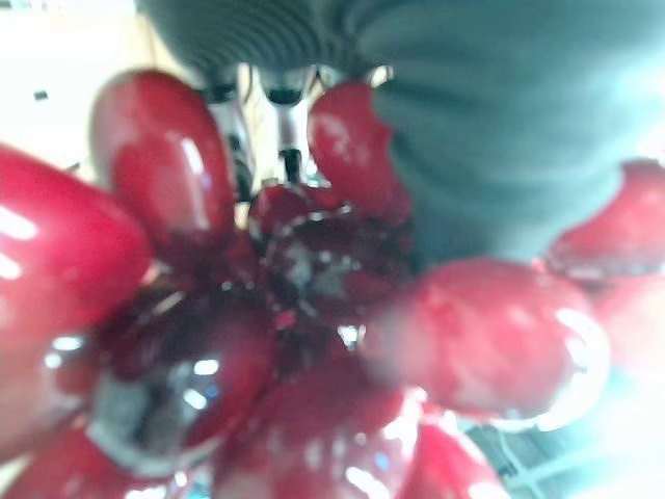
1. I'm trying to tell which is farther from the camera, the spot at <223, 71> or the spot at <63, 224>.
The spot at <223, 71>.
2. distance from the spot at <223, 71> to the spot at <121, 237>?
6.6 centimetres.
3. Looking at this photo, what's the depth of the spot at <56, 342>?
7.0 centimetres.
